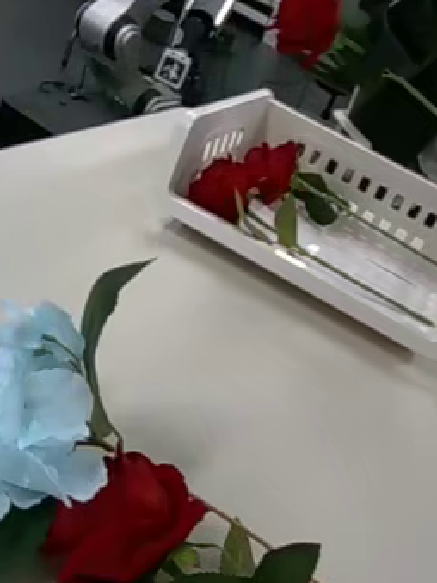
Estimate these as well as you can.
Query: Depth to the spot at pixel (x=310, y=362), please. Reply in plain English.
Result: It's about 0.628 meters away.
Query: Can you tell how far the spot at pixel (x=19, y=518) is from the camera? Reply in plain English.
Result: Looks like 0.336 meters.
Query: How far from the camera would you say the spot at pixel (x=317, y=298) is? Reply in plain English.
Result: Looks like 0.740 meters.
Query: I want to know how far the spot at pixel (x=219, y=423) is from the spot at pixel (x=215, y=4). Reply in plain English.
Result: Around 1.807 meters, point to point.
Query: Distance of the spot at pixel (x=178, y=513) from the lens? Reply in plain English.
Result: 0.353 meters.
